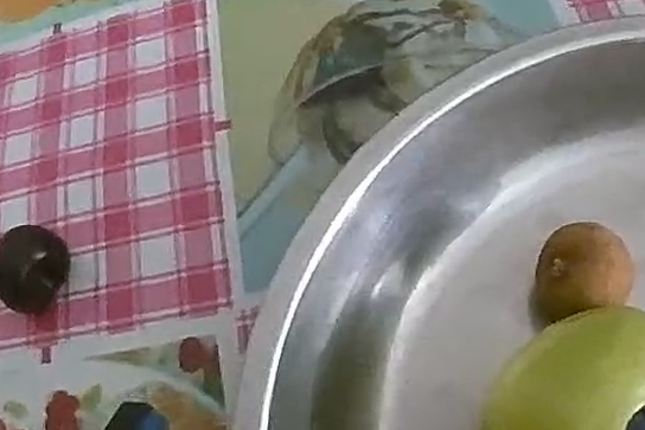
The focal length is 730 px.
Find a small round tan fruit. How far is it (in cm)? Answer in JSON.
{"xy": [582, 267], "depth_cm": 17.5}
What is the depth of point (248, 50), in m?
0.241
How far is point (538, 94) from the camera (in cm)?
19.3
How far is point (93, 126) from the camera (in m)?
0.234
